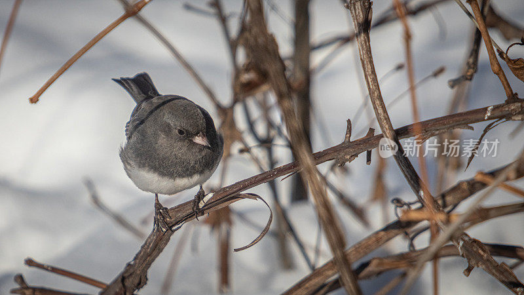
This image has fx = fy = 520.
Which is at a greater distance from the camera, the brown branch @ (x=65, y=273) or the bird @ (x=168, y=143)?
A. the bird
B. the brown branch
A
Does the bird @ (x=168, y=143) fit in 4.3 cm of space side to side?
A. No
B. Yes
A
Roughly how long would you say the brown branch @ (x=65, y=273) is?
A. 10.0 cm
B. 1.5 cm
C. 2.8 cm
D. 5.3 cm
D
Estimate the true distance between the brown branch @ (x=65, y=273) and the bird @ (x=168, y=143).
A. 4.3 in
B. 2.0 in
A
